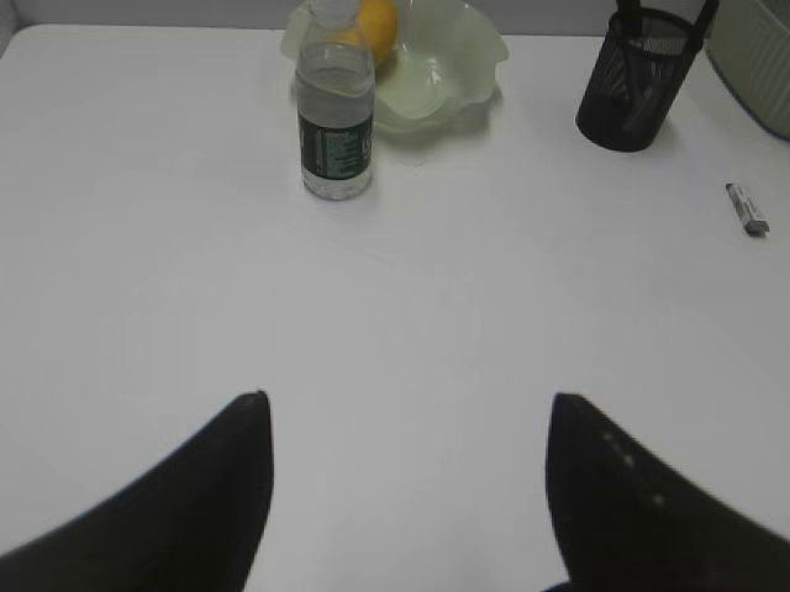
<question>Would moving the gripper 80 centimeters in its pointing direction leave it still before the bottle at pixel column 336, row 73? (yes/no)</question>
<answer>No</answer>
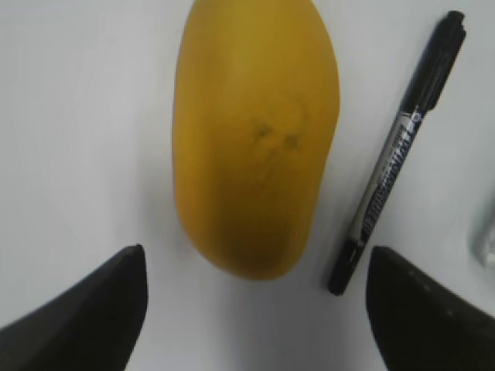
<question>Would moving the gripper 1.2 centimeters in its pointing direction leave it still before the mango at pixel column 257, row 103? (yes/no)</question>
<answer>Yes</answer>
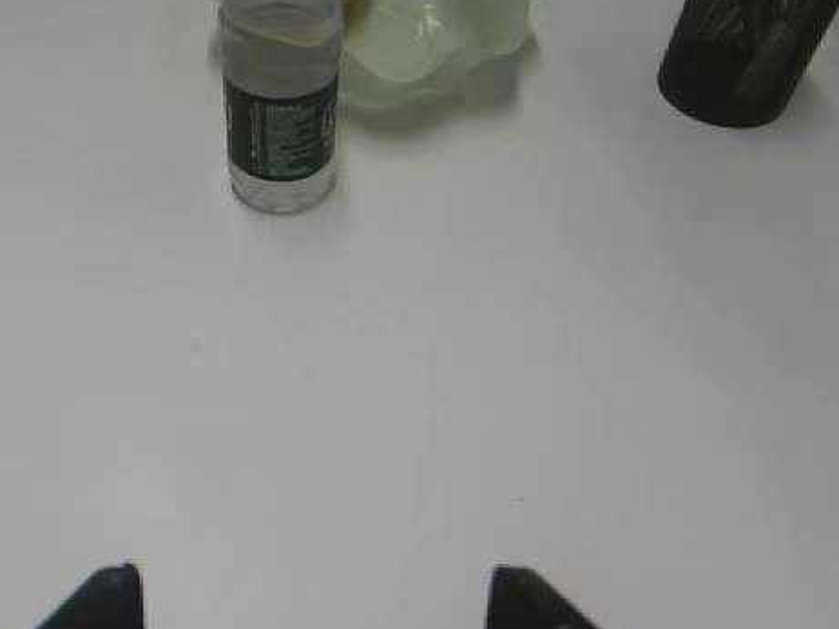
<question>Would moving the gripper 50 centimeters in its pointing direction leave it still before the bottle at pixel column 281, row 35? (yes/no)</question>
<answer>No</answer>
